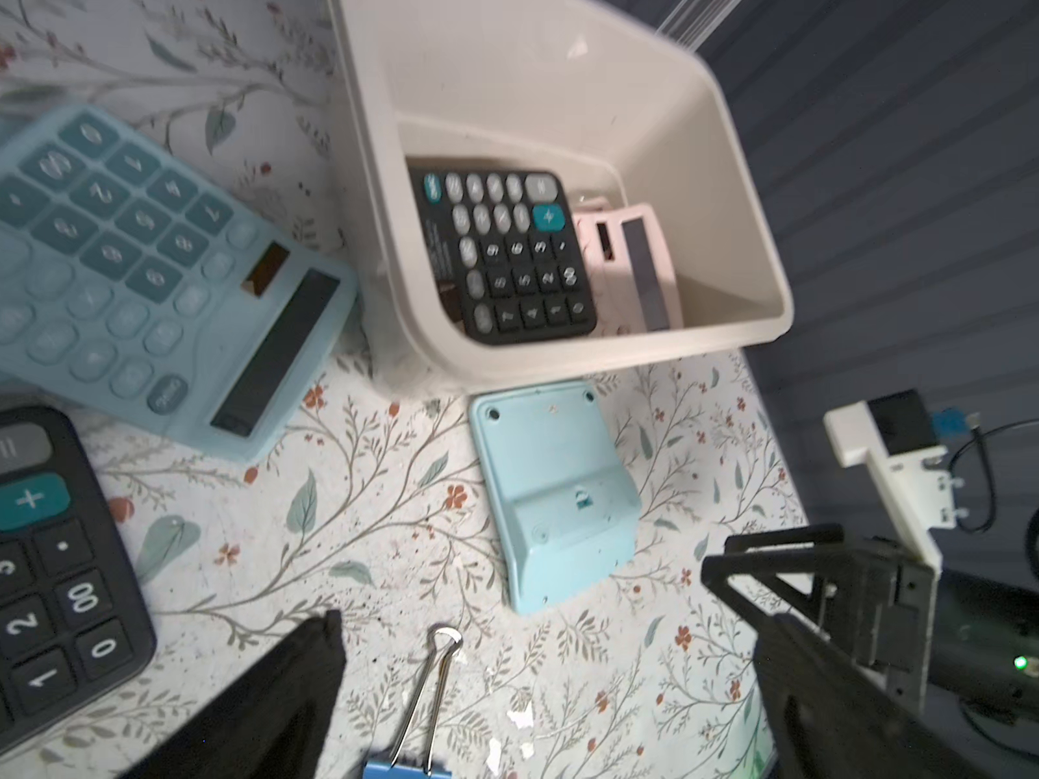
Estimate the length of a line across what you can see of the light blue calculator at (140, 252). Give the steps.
Real span ≈ 11.8 cm
Opposite edges: (58, 394), (190, 168)
Apparent span = √((190 − 58)² + (394 − 168)²) = 262 px
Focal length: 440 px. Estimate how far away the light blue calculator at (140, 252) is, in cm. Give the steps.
Depth = focal length × real span / apparent span = 440 × 11.8 / 262 = 19.8 cm
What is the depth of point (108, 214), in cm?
20.0
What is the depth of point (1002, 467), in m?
0.441
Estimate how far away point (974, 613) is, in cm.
20.4
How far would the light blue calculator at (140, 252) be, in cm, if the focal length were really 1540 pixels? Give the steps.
Depth = focal length × real span / apparent span = 1540 × 11.8 / 262 = 69.4 cm
